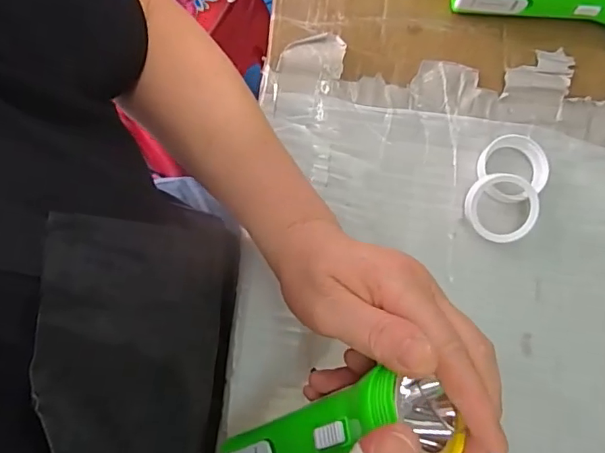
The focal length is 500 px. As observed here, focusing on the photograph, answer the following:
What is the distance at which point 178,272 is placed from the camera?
25.7cm

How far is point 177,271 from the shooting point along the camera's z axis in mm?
256

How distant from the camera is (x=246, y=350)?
363 mm

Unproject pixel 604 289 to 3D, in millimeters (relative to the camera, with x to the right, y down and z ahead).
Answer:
(231, 48, 367)

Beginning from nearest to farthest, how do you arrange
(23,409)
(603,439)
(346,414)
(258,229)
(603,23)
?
1. (23,409)
2. (346,414)
3. (258,229)
4. (603,439)
5. (603,23)

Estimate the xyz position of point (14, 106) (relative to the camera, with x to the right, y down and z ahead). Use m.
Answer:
(-0.114, -0.048, 0.204)

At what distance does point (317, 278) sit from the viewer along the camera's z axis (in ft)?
0.809

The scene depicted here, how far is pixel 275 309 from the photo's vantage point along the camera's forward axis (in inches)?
14.35

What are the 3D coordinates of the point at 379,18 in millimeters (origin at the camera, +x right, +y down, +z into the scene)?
(66, -176, 417)

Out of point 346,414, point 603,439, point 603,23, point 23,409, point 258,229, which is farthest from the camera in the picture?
point 603,23

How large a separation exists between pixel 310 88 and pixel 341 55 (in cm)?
3.9

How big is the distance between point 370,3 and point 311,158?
0.493 ft

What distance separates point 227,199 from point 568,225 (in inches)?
10.40

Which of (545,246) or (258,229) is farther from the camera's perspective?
(545,246)

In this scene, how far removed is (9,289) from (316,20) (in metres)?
0.322

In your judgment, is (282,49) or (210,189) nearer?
(210,189)

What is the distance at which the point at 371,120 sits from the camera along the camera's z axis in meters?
0.398

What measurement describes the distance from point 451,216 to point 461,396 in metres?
0.200

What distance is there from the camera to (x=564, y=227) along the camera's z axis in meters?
0.378

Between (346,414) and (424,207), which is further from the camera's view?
(424,207)

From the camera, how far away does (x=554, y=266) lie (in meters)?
0.373

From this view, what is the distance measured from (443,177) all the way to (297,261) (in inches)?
7.11

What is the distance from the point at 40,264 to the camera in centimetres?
19.5
